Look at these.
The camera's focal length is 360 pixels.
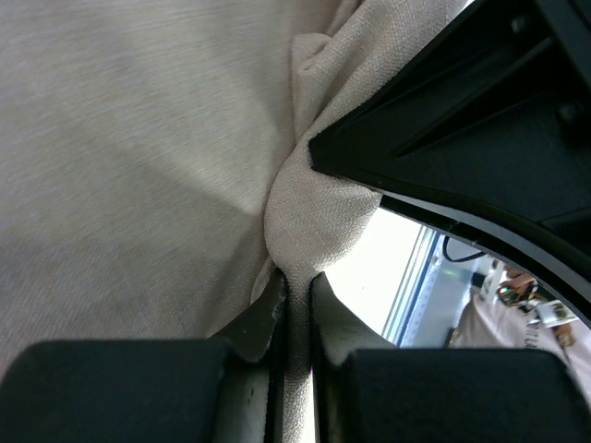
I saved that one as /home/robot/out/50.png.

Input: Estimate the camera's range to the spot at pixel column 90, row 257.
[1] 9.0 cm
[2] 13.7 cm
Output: 1
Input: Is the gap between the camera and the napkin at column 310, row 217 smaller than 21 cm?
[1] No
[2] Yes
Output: 2
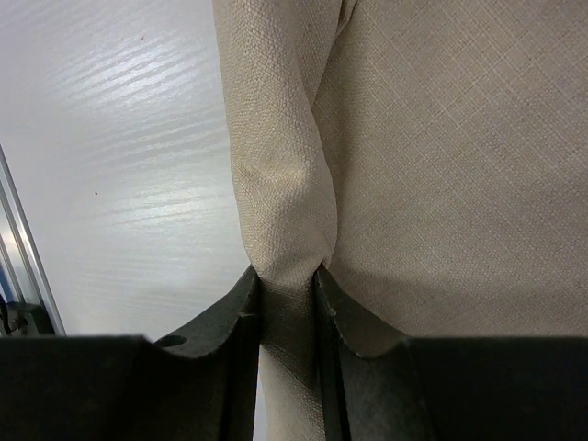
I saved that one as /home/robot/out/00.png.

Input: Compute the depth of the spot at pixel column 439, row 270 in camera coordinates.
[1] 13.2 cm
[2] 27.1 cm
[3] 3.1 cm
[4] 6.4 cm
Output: 1
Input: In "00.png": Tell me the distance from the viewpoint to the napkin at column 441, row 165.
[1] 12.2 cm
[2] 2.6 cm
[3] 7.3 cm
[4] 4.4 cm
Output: 1
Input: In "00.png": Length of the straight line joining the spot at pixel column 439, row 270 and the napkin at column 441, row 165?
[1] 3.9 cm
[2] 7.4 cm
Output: 1
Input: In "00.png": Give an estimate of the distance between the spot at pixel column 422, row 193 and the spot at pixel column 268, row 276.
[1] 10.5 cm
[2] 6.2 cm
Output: 2
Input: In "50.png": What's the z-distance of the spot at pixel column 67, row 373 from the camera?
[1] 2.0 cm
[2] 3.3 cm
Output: 2
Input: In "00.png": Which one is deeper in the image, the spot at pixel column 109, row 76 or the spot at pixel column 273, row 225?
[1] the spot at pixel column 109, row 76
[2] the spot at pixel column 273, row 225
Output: 1
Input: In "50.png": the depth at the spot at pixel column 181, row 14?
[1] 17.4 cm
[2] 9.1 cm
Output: 2
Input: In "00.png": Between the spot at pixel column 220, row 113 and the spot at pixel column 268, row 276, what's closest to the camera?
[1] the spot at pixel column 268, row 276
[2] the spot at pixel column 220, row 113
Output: 1
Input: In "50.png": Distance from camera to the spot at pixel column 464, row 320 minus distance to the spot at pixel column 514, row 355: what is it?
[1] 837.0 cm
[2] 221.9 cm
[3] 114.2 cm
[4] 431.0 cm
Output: 3
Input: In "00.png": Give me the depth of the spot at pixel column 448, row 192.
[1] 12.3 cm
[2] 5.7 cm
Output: 1
